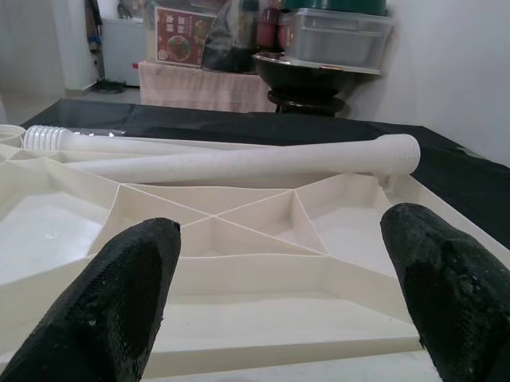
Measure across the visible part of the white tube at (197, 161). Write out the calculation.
Physical size ≈ 36.4 cm
Endpoints: (72, 166), (419, 153)
Size in the image = √((419 - 72)² + (166 - 153)²) = 347 px
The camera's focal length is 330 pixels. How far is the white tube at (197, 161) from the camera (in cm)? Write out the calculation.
Distance = focal length · physical size / size in the image = 330 · 36.4 / 347 = 34.6 cm
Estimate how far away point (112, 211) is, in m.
0.258
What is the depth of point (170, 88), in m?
1.214
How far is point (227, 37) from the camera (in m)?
1.177
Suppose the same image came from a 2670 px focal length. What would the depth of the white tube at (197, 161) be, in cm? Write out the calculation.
Distance = focal length · physical size / size in the image = 2670 · 36.4 / 347 = 280.1 cm
